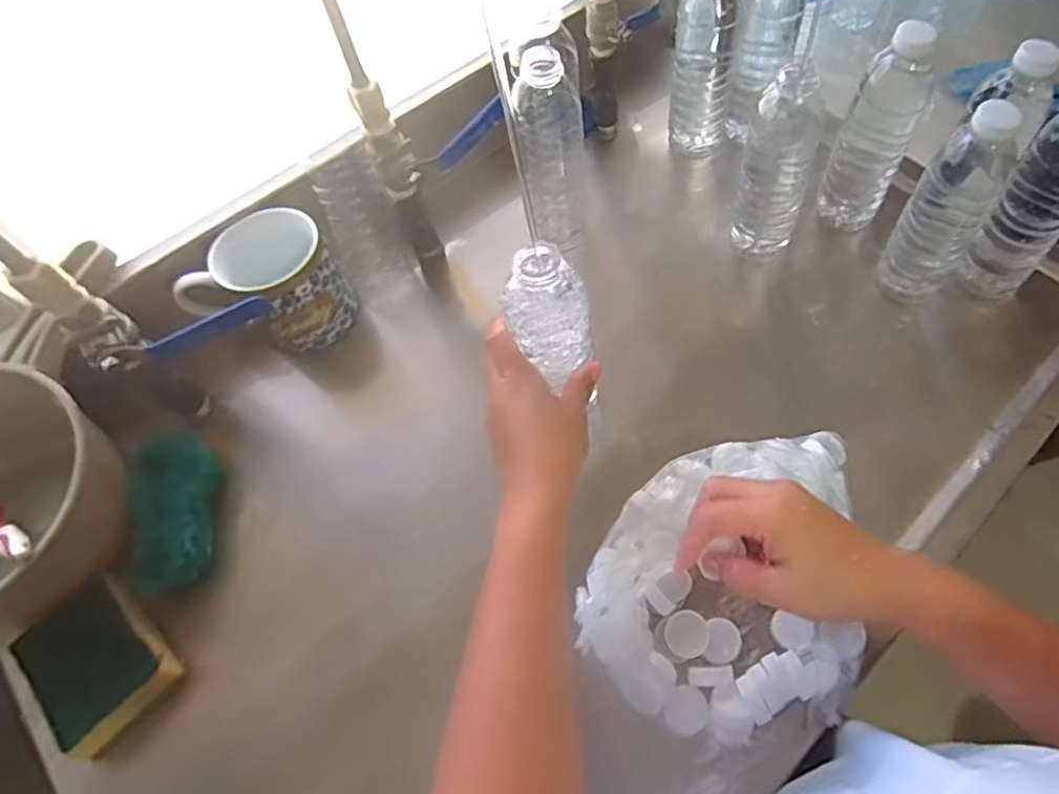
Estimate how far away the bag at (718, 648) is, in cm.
49.2
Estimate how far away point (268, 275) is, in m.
0.538
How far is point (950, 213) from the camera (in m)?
0.532
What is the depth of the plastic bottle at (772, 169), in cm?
59.8
